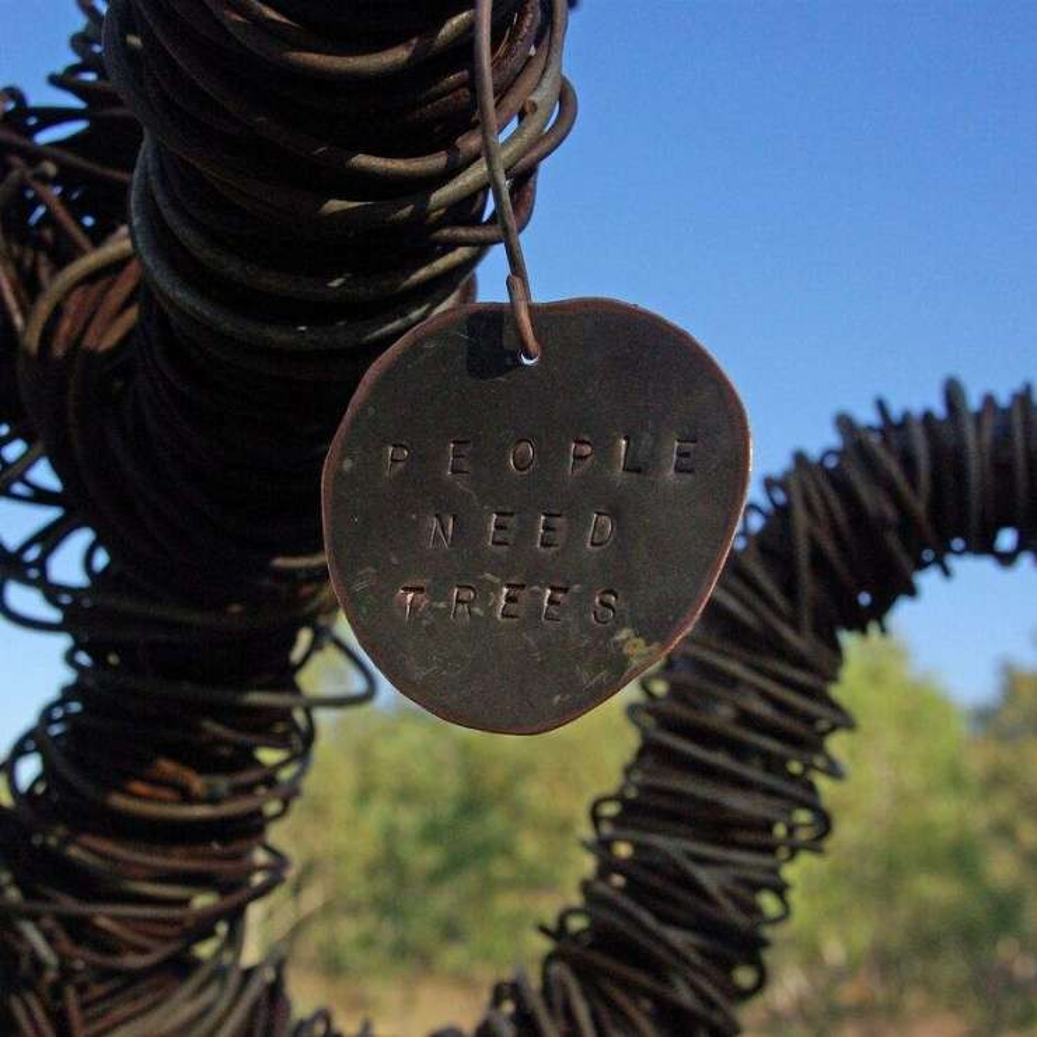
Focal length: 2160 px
How wide does the hand have to open to take the metal tag? Tell me briefly.
Answer: roughly 6.2 centimeters
